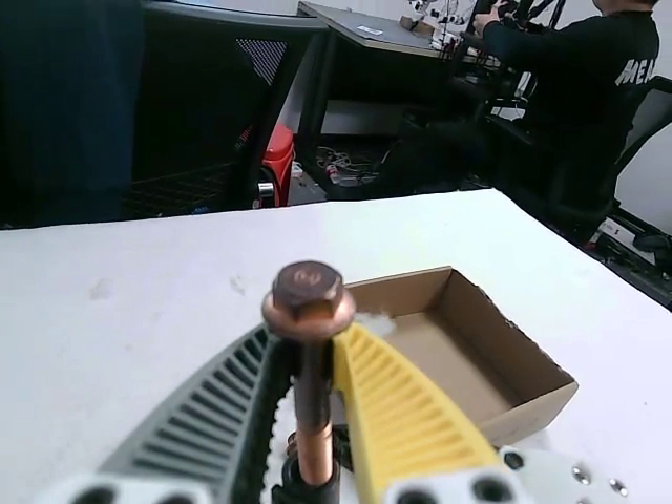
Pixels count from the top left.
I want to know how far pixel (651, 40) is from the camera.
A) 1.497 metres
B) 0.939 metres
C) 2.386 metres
A
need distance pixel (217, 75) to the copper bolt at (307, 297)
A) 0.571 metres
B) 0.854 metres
A
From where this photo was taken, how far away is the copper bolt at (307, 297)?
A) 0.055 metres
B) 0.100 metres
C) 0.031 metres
B
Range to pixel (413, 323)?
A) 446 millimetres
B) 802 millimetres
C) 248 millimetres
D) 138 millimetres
A
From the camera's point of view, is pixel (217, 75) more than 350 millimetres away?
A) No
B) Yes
B
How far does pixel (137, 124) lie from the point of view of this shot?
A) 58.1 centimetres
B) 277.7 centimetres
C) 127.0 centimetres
A
